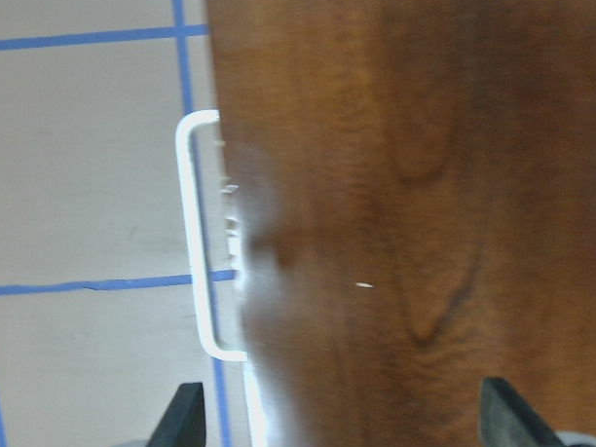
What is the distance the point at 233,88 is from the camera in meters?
0.234

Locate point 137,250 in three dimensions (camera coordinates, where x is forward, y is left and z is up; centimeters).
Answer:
(46.2, 16.3, -2.8)

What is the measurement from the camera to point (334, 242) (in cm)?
24.3

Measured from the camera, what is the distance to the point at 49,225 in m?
0.460

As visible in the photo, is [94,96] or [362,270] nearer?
[362,270]

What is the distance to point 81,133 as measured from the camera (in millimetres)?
449

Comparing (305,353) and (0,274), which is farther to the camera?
(0,274)

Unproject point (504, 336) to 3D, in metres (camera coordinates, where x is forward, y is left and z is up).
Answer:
(0.250, -0.116, -0.063)

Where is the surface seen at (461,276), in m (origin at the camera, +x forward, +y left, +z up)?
(0.246, -0.089, -0.029)

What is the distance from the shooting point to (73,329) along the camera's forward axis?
1.548ft

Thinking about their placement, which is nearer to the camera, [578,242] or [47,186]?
[578,242]

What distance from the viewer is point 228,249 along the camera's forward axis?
46.1 centimetres

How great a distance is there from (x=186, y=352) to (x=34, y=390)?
0.168m

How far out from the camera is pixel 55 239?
1.513 feet

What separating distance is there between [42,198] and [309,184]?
34.0 cm

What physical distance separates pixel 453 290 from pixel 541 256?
2.03 inches

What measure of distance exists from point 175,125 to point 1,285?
0.246m

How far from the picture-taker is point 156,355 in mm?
474

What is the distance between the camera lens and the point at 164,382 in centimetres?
47.8

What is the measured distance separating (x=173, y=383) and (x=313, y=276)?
305 mm

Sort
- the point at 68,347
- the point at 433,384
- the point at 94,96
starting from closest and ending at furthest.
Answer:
1. the point at 433,384
2. the point at 94,96
3. the point at 68,347

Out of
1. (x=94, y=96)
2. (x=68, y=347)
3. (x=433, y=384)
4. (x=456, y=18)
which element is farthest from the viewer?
(x=68, y=347)
